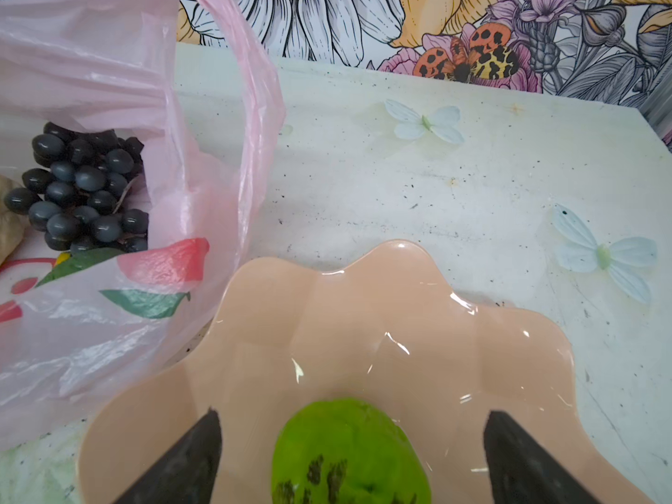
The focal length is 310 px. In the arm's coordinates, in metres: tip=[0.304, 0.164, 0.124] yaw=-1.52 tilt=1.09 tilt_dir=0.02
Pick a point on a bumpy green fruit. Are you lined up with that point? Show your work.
Bumpy green fruit: at (379, 476)
Spot straight below the gripper: (347, 446)
Offset right in the picture ≈ 0.014 m
Offset up in the picture ≈ -0.011 m
Picture right, in the arm's axes = (cos(yaw), sin(yaw)) = (cos(-1.52), sin(-1.52)) = (0.051, -0.999)
Picture up, in the arm's axes = (-sin(yaw), cos(yaw)) = (0.999, 0.051)
Move = offset right × picture right + offset up × picture up = 0.014 × (0.051, -0.999) + (-0.011) × (0.999, 0.051) = (-0.010, -0.015) m
New position = tip + move = (0.304, 0.164) + (-0.010, -0.015) = (0.294, 0.149) m
Length of the move = √((-0.010)² + (-0.015)²) = 0.018 m
Lined up (within 0.02 m)? 0.018 < 0.02, so yes
